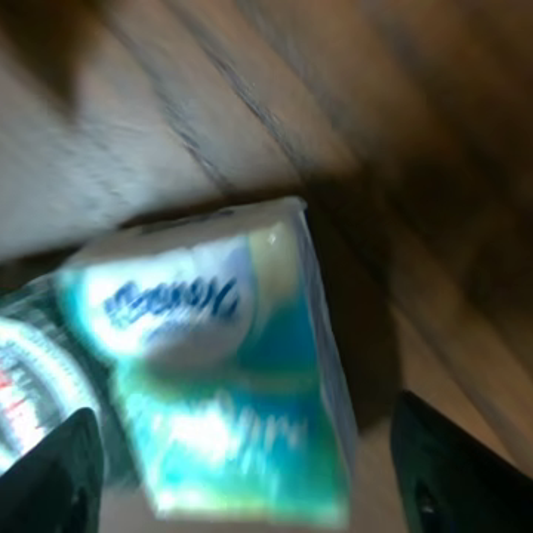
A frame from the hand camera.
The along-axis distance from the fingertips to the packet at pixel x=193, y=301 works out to 0.6 inches.
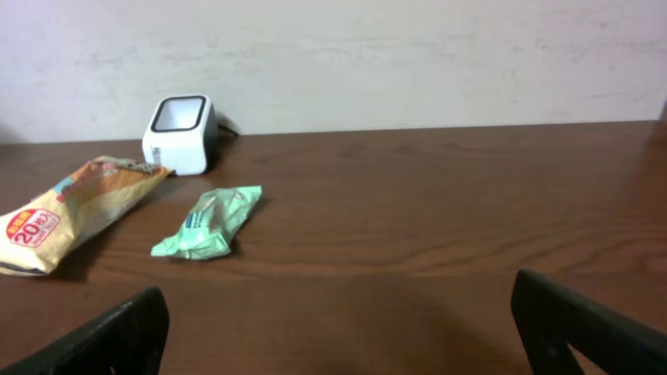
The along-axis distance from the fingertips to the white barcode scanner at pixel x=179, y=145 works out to 14.9 inches.
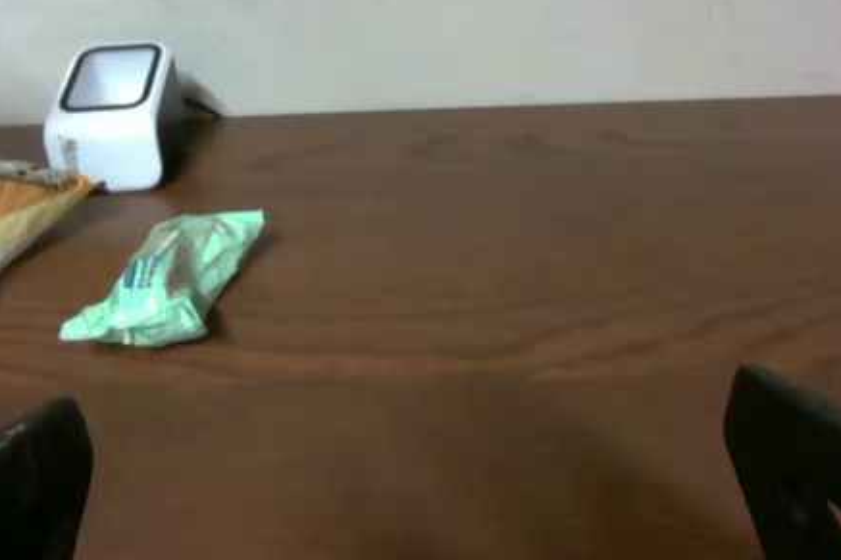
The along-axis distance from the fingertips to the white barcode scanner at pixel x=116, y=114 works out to 15.2 inches.
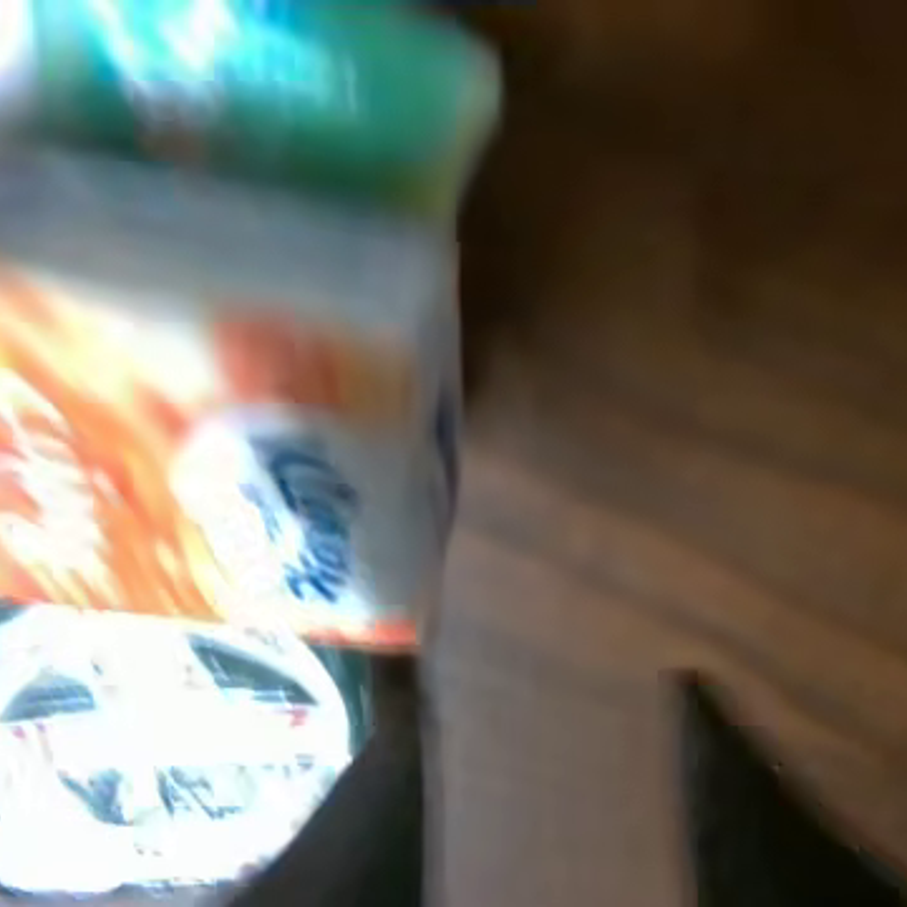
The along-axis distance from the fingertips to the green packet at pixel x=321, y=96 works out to 1.3 inches.
